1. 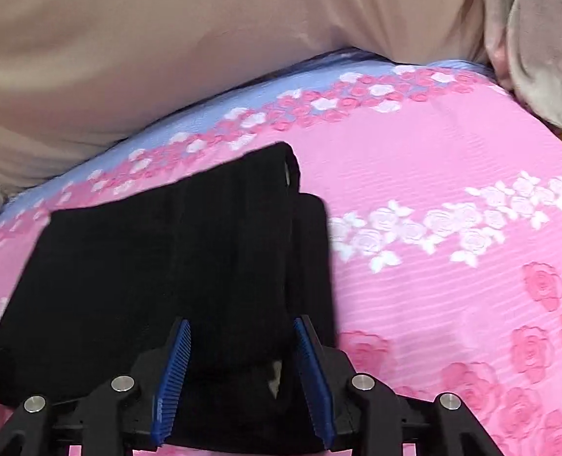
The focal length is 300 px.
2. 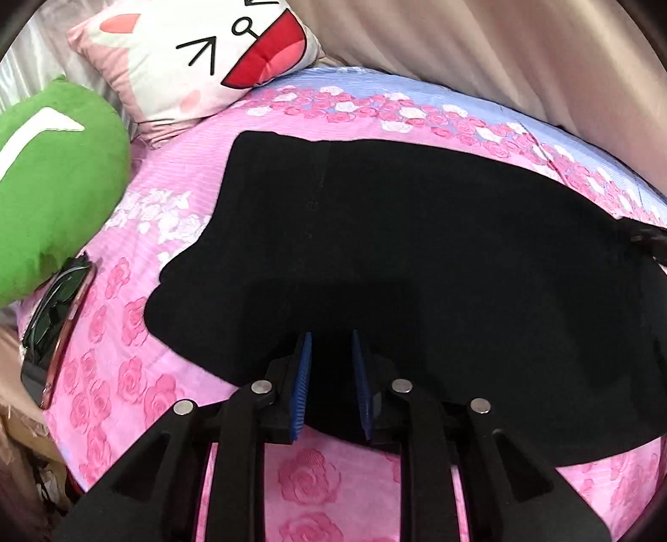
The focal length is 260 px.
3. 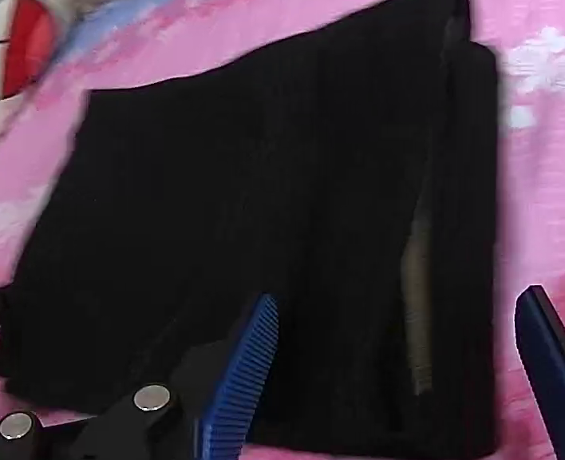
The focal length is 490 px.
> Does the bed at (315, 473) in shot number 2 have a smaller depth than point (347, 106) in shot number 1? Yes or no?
yes
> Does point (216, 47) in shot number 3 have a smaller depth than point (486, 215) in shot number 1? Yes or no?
no
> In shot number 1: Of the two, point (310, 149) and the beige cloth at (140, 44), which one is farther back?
beige cloth at (140, 44)
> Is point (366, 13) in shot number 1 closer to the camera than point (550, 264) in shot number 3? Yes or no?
no
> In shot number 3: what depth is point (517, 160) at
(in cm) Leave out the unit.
17.2
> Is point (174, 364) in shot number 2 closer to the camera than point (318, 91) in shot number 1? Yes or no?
yes
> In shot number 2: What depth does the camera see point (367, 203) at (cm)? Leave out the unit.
16.1
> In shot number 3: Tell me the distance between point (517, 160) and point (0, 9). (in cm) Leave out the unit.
88.4
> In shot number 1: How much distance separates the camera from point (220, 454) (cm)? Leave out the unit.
12.2
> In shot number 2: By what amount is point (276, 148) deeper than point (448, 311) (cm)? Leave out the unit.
4.5
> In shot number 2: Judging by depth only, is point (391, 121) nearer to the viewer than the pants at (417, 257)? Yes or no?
no
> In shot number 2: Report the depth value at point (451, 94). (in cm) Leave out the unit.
34.6
